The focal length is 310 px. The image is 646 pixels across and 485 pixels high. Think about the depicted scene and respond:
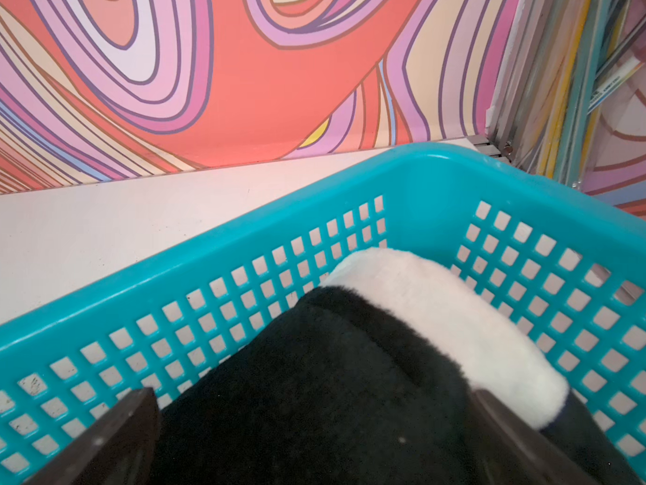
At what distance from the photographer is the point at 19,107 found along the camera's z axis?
14.69 inches

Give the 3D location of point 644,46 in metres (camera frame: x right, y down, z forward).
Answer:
(0.248, -0.141, 0.237)

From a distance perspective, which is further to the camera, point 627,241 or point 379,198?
point 379,198

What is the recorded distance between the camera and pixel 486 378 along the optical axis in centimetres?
9.8

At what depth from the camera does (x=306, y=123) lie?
403 mm

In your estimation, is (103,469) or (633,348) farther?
(633,348)

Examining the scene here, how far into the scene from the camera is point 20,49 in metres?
0.339

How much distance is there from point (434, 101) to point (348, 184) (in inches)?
12.00

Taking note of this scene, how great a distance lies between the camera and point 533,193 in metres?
0.147

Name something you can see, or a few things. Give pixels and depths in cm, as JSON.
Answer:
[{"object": "pillowcase", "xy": [342, 347], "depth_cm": 10.2}, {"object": "basket", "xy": [414, 163], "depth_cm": 17.9}]

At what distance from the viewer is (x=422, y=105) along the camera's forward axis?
0.403 m

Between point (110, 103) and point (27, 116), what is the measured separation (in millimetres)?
106

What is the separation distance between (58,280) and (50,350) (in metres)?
0.202

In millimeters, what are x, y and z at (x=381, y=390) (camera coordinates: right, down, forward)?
(17, 40, 93)

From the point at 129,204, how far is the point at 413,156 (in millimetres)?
315

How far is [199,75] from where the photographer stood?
36.3 centimetres

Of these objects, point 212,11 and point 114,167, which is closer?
point 212,11

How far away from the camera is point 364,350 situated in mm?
101
